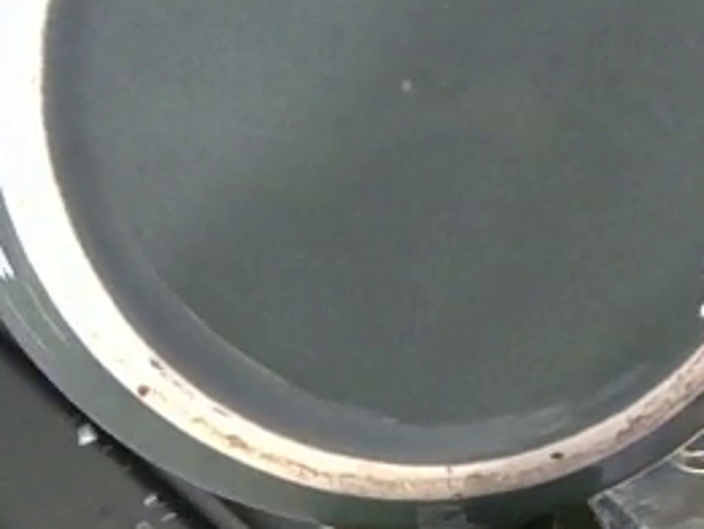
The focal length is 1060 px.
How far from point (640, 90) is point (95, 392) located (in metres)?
0.05

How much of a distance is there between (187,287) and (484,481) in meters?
0.03

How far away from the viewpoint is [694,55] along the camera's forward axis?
8.6 centimetres

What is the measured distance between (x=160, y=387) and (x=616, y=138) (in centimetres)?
4.4

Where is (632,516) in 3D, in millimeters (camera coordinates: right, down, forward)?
(74, 66, 268)

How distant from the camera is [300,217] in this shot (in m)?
0.09

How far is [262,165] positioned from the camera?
89 mm

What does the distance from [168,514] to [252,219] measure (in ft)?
0.75

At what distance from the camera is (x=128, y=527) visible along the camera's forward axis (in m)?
0.30

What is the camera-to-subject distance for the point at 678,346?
0.09 meters

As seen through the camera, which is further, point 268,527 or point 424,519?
point 268,527

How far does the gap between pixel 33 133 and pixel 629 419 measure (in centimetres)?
5.6

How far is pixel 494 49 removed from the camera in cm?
8.7

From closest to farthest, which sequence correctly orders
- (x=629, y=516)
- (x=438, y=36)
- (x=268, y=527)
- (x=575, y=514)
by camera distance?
1. (x=438, y=36)
2. (x=575, y=514)
3. (x=629, y=516)
4. (x=268, y=527)

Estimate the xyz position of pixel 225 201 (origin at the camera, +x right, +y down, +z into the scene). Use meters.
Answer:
(-0.010, -0.005, 0.090)

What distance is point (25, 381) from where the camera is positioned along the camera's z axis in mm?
305

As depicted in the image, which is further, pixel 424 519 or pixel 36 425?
pixel 36 425

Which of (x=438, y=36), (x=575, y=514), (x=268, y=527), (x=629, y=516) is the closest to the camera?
(x=438, y=36)

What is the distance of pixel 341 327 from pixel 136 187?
0.80 inches

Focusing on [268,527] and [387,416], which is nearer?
[387,416]

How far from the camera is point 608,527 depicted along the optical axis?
270 millimetres

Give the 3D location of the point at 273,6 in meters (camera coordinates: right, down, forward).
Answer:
(-0.006, -0.020, 0.087)

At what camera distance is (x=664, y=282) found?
9.0cm
